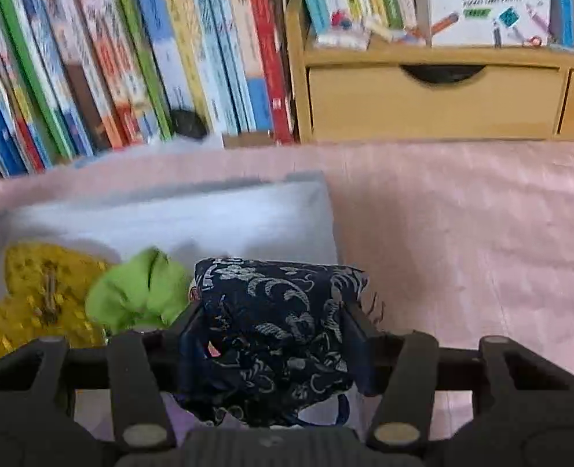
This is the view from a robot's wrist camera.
more distant of the floppy navy pouch located at (x=278, y=336) / the point at (x=320, y=141) = The point at (x=320, y=141).
the point at (x=554, y=178) depth = 12.5 in.
nearest to cam (the point at (x=282, y=94)|the point at (x=58, y=316)) = The point at (x=58, y=316).
straight-line distance the floppy navy pouch located at (x=278, y=336) to the point at (x=58, y=316) = 6.2 in.
depth to the point at (x=372, y=358) = 3.9 in.
the point at (x=372, y=358) → the point at (x=554, y=178) length = 12.2 in.
